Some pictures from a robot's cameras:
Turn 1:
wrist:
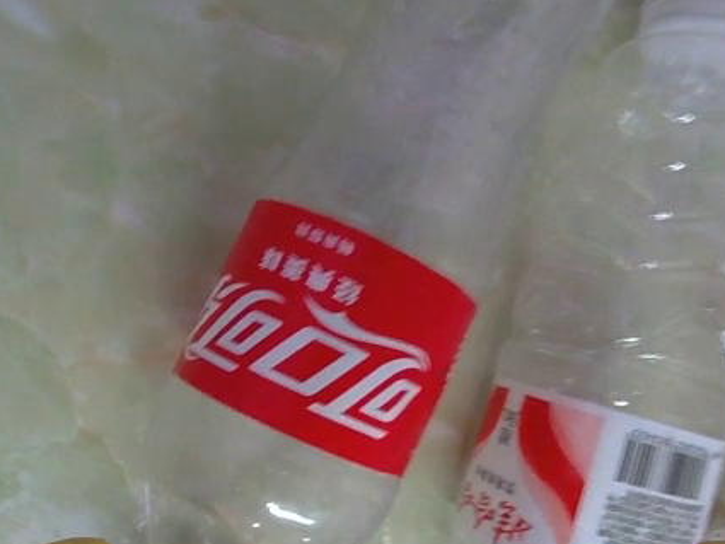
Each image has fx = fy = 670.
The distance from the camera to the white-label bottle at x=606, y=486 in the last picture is 0.164 m.
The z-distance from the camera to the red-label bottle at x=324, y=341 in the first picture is 0.138 m.
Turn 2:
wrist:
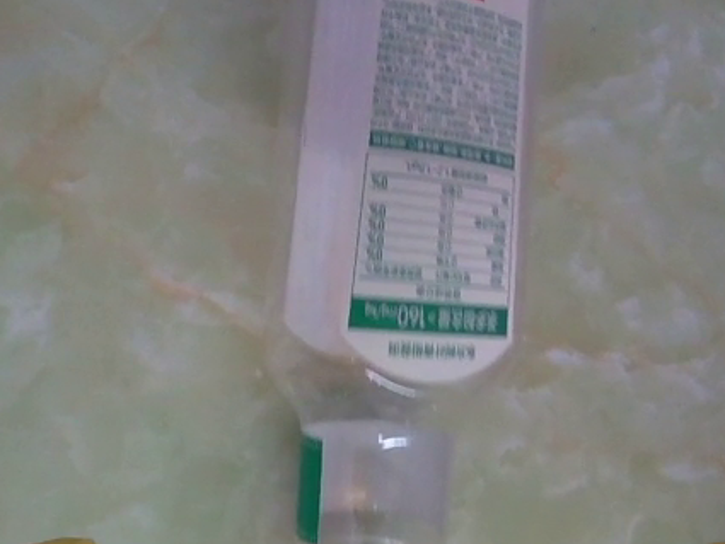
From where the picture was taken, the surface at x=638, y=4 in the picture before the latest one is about 0.238 m away.
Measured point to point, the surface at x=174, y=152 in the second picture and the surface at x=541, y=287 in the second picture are 0.127 m apart.
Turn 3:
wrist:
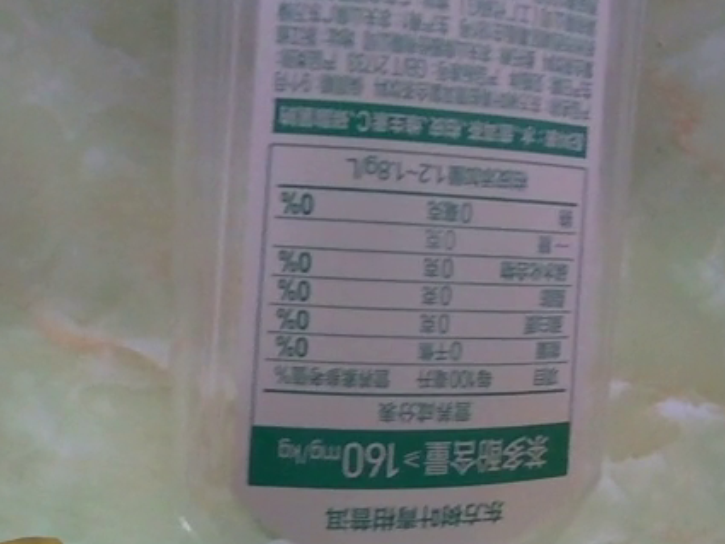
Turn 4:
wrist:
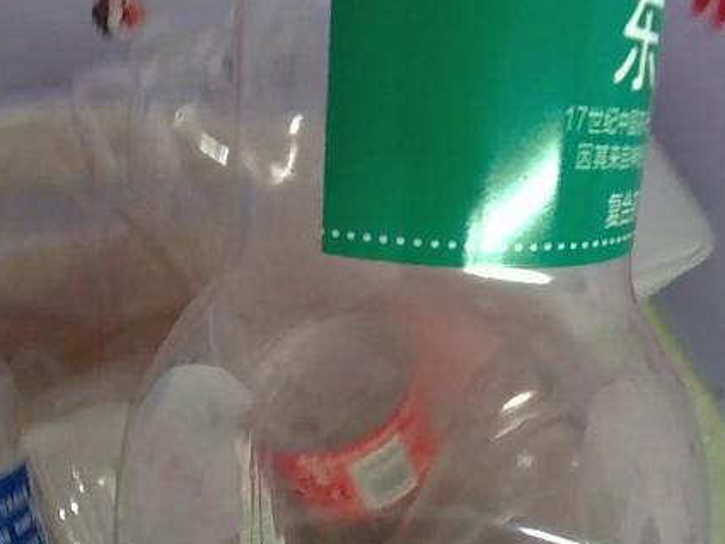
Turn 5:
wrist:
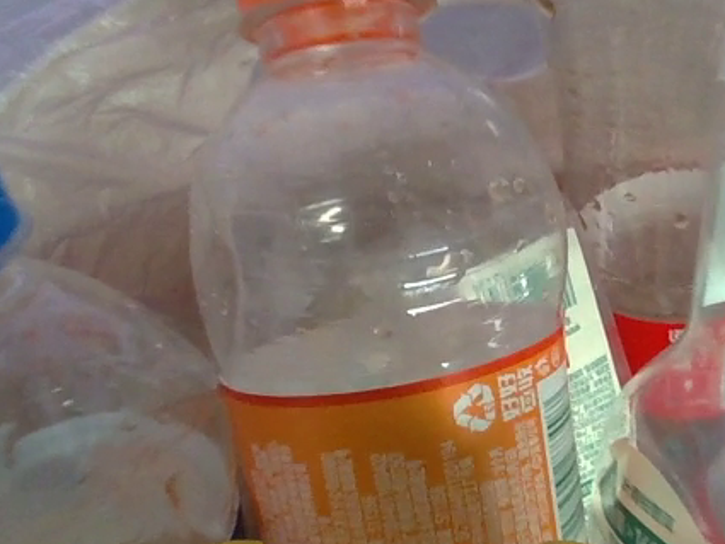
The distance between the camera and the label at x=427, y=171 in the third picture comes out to 0.074 m.
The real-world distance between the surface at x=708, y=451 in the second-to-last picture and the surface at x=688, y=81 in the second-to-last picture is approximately 0.337 m.
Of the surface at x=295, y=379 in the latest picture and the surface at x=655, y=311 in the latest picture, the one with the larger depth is the surface at x=655, y=311 in the latest picture.
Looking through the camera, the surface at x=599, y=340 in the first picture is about 0.174 m away.
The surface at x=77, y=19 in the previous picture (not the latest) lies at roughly 0.479 m from the camera.
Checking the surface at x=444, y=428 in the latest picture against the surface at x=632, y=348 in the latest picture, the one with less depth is the surface at x=444, y=428 in the latest picture.
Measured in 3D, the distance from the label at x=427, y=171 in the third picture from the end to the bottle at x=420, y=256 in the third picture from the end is 0.009 m.
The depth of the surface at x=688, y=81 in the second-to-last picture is 0.612 m.
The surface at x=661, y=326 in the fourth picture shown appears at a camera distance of 0.666 m.
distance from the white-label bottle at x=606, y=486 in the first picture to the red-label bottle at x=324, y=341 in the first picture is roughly 0.084 m
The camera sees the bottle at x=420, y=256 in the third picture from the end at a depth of 0.075 m.
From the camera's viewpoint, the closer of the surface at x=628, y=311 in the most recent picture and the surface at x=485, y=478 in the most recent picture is the surface at x=485, y=478 in the most recent picture.
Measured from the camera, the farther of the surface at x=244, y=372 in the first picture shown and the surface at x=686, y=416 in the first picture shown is the surface at x=686, y=416 in the first picture shown.
